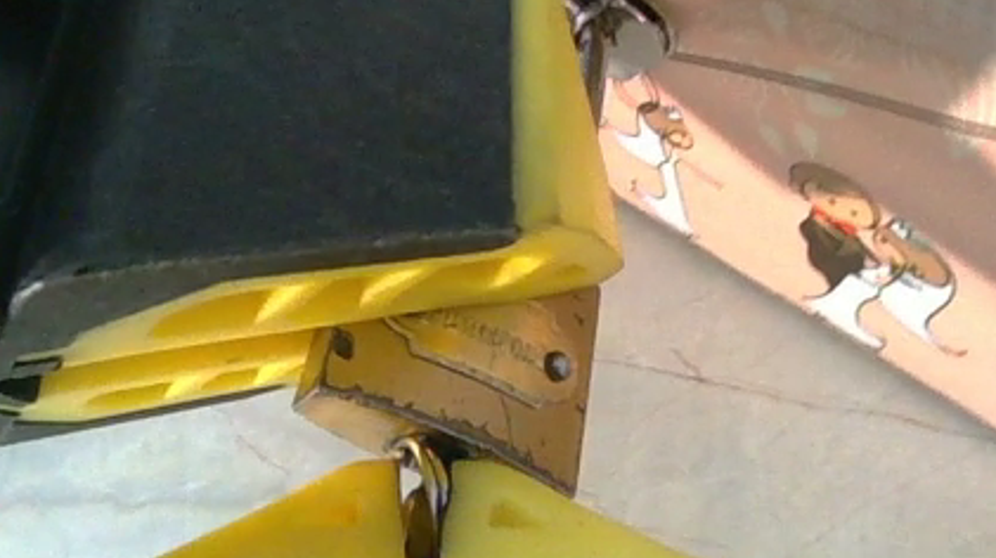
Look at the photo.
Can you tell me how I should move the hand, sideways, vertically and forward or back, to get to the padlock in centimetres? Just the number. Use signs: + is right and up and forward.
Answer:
[0.4, 1.3, 0.5]
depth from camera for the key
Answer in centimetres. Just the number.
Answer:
8.4
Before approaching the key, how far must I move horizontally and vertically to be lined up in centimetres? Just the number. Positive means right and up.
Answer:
[0.0, 0.9]
